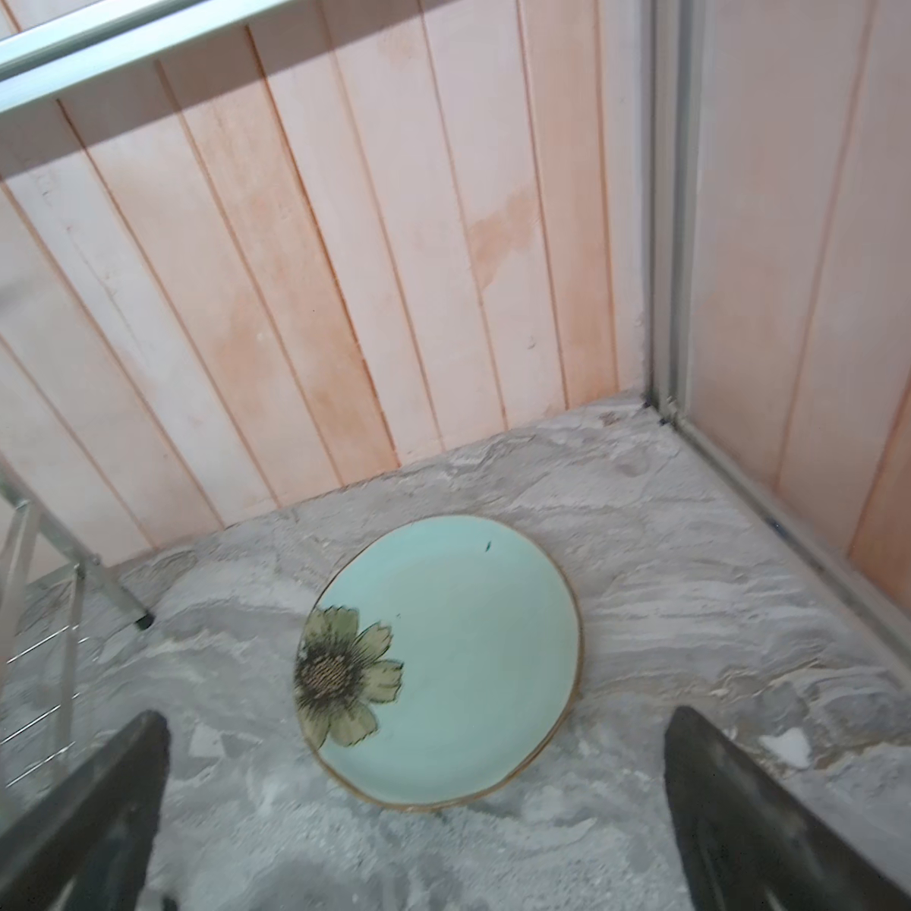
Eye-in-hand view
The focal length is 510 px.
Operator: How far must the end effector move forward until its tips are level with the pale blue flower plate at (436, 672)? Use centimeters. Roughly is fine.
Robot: 19
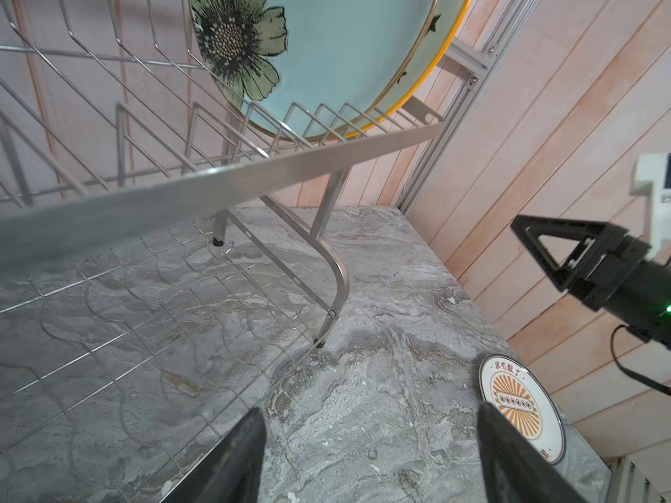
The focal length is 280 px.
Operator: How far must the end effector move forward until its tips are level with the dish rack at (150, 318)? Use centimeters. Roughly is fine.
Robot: 21
